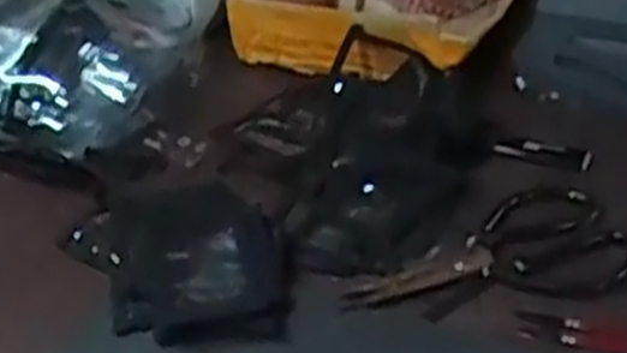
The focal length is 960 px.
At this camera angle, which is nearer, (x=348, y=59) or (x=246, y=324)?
(x=246, y=324)

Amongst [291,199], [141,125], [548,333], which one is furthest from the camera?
[141,125]

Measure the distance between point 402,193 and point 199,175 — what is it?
18.1cm

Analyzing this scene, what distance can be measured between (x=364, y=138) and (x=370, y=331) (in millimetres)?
212

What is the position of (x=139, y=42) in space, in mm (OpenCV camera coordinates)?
(-163, -126, 908)

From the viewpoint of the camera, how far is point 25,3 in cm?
98.6

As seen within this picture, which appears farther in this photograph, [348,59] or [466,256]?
[348,59]

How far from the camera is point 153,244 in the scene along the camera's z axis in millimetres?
747

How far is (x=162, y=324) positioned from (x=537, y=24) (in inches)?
19.98

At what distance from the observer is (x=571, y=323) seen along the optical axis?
0.669m

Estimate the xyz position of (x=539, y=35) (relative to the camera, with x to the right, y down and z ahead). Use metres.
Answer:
(0.230, -0.143, 0.960)

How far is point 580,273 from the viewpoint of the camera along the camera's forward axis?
708 millimetres

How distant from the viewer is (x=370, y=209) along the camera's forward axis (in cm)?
78.4

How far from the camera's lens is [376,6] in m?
1.096

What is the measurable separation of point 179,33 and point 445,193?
0.369 metres

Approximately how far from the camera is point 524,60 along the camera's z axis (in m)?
0.950

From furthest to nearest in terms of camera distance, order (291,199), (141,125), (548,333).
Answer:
1. (141,125)
2. (291,199)
3. (548,333)

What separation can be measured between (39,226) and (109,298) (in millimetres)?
115

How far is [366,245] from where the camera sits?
29.54 inches

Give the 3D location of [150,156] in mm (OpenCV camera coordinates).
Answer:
(-149, -18, 890)

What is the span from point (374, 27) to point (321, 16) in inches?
2.39

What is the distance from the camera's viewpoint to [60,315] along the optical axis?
28.16 inches

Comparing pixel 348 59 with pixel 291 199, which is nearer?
pixel 291 199
